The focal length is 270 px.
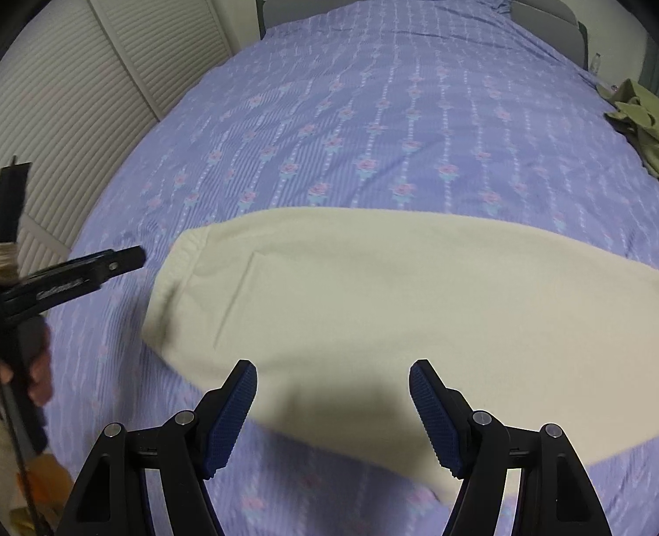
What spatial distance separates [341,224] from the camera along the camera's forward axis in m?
0.30

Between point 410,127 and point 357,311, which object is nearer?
point 357,311

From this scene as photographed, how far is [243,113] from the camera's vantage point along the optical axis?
0.52 m

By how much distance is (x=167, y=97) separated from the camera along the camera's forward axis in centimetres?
110.7

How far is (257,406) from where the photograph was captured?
23.5 centimetres

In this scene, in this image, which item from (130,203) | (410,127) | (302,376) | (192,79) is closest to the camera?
(302,376)

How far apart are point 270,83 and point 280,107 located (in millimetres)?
181

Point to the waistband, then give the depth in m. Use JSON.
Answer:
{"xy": [175, 286], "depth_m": 0.293}

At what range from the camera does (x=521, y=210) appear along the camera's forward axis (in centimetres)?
28.3

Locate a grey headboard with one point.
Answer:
[311, 1]

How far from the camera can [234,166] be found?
1.385 feet

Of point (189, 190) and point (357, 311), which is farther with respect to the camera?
point (189, 190)

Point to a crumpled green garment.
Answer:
(645, 118)

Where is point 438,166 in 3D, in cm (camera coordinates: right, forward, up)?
(14.9, 33.4, 14.2)

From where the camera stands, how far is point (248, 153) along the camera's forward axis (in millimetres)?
430

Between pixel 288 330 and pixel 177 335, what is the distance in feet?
0.45

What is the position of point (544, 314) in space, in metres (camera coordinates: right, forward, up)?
(0.230, 0.220, -0.044)

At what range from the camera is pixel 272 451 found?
8.57 inches

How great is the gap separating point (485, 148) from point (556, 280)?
0.22 metres

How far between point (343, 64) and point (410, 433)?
2.522ft
